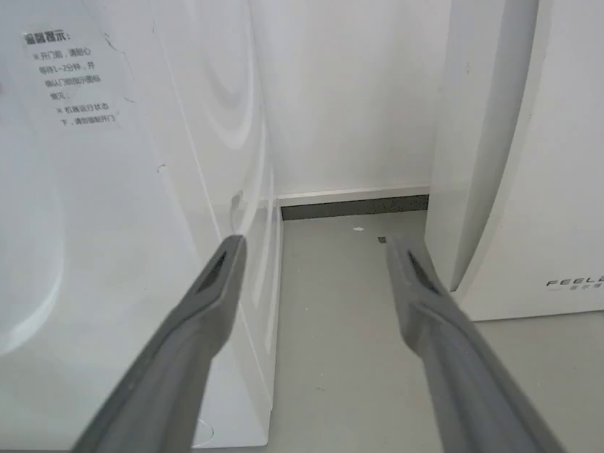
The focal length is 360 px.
[request] Distance from the white appliance at (x=601, y=150) to the washing machine at (x=68, y=243) (inches)?
[reply] 19.8 inches
[request] How big is the depth gap between the white appliance at (x=601, y=150) and the washing machine at (x=68, y=243) (inches)?
[reply] 4.8 inches
[request] Please tell me the depth of point (x=48, y=343) as seen from the camera. Use inches.
[reply] 12.2 inches
